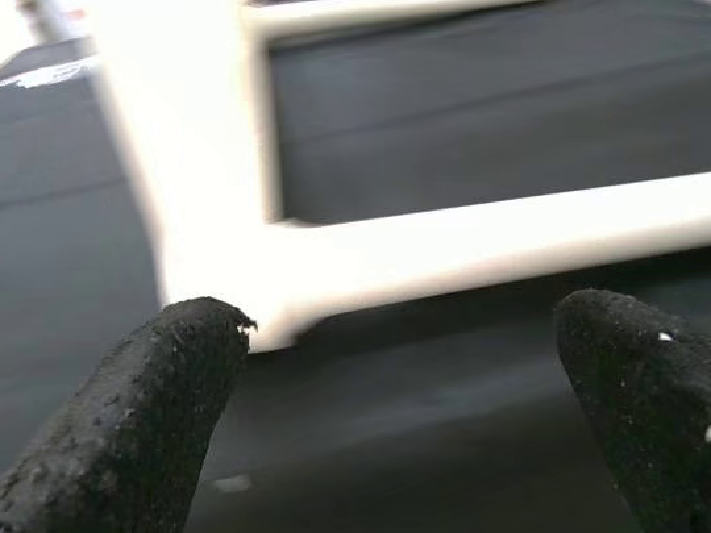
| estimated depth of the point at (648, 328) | 3.1 inches |
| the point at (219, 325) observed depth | 3.6 inches |
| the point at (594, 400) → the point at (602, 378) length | 0.2 inches |
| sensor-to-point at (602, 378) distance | 3.4 inches |
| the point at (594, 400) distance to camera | 3.5 inches |
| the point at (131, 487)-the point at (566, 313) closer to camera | the point at (131, 487) |
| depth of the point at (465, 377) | 8.0 inches |
